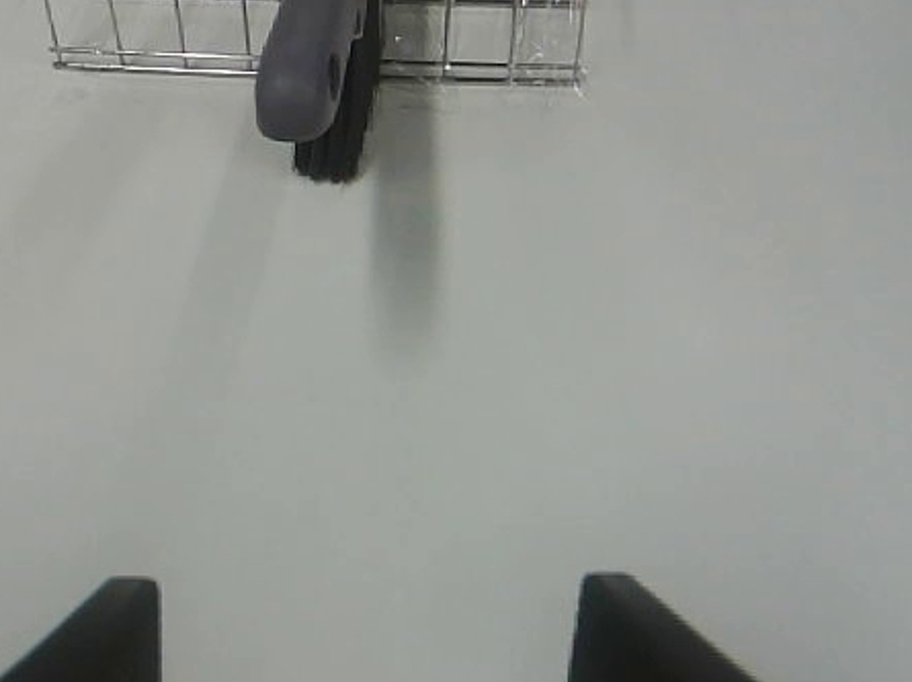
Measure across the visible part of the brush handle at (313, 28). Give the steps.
Physical size: about 2.8 cm
Opposite edges: (278, 17), (352, 41)
Size in the image = sqrt((352 - 278)^2 + (41 - 17)^2) = 78 px
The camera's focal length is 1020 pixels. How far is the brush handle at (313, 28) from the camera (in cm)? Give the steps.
Depth = focal length * physical size / size in the image = 1020 * 2.8 / 78 = 36.6 cm
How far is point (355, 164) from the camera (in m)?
0.527
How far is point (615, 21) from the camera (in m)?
0.608
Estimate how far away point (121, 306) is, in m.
0.466
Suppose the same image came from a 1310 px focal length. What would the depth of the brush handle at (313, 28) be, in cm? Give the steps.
Depth = focal length * physical size / size in the image = 1310 * 2.8 / 78 = 47.0 cm
